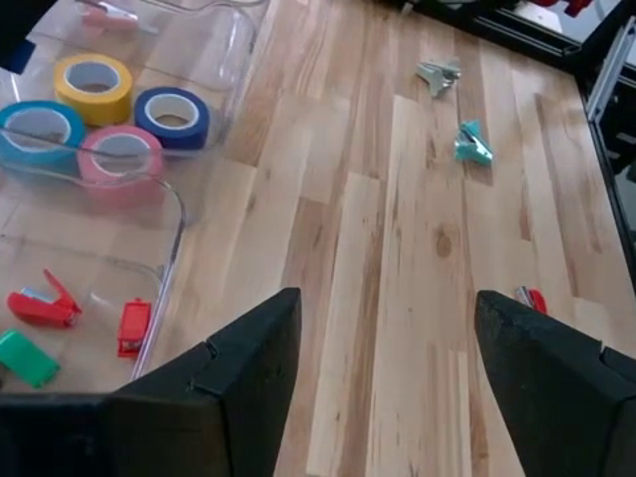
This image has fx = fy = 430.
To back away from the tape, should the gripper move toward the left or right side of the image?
right
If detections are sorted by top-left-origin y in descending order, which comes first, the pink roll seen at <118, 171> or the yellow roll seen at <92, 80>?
the pink roll
